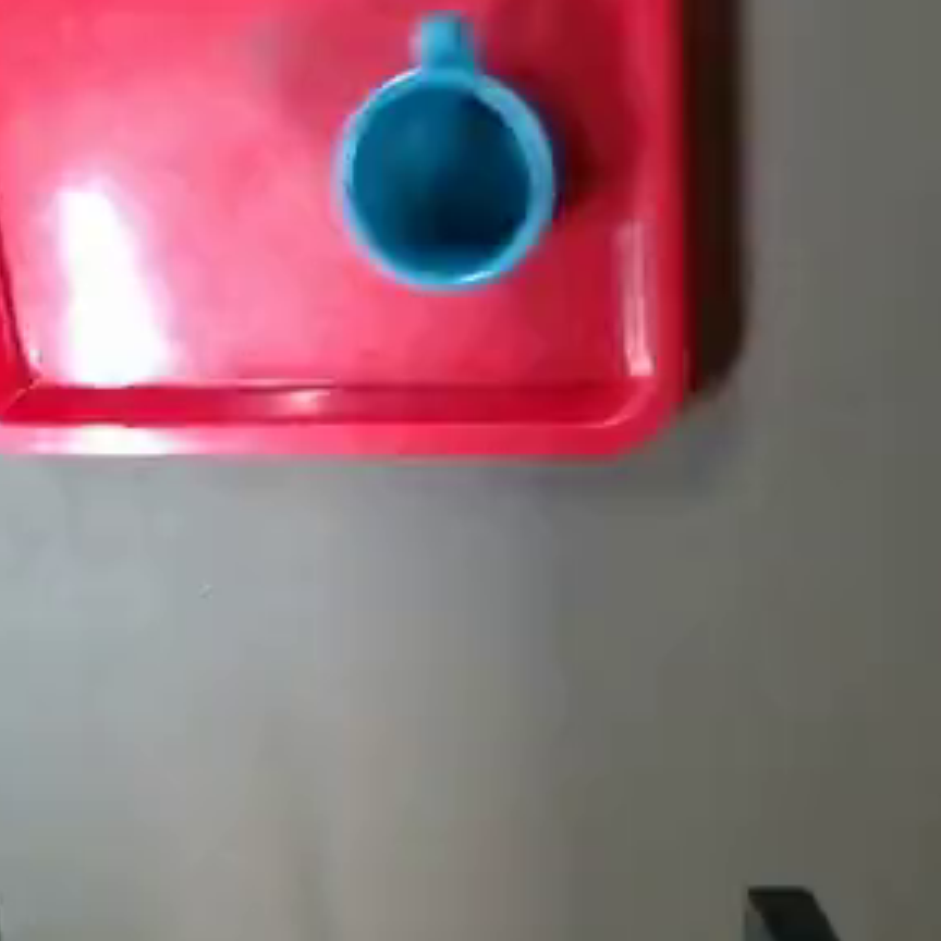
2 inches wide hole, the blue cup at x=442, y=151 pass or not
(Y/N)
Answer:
N
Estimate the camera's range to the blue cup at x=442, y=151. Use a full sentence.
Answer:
The range from the camera to the blue cup at x=442, y=151 is 49.3 centimetres.
